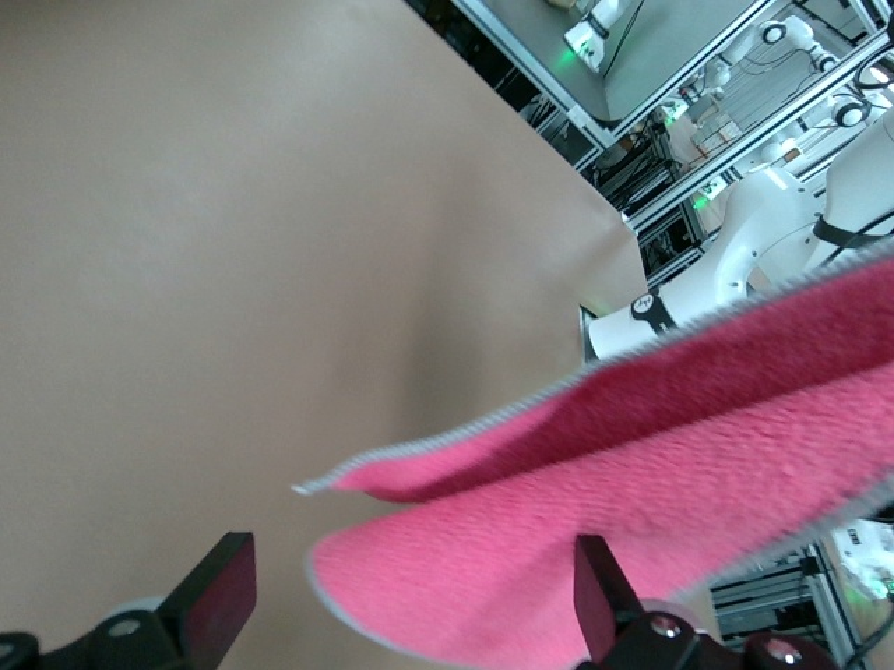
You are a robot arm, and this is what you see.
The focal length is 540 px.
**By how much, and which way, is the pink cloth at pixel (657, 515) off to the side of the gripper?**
2.6 inches right.

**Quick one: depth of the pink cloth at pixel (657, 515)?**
5.8 inches.

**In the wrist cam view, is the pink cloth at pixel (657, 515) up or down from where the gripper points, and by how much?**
0.6 inches up.

